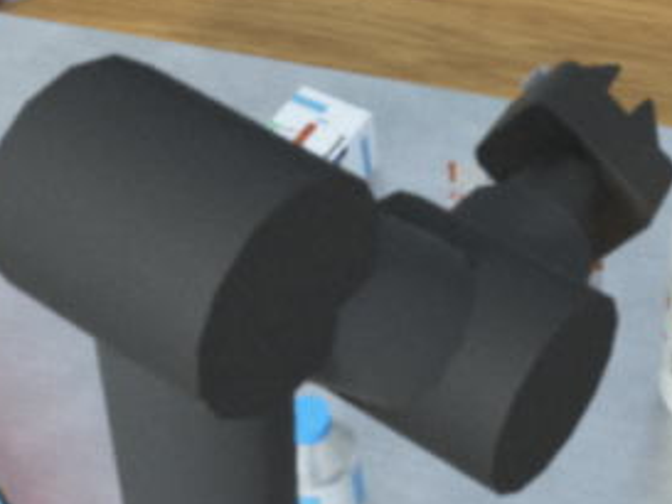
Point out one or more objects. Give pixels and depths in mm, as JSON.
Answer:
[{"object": "bottle", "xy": [328, 470], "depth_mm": 992}]

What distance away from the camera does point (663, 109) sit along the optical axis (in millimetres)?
2163

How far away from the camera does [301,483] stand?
0.997 metres

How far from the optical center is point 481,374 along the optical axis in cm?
56.5

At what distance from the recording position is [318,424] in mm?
977

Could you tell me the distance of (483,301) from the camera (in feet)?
1.889

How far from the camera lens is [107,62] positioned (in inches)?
20.54

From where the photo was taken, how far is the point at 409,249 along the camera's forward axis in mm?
556

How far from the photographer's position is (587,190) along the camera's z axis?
0.683m
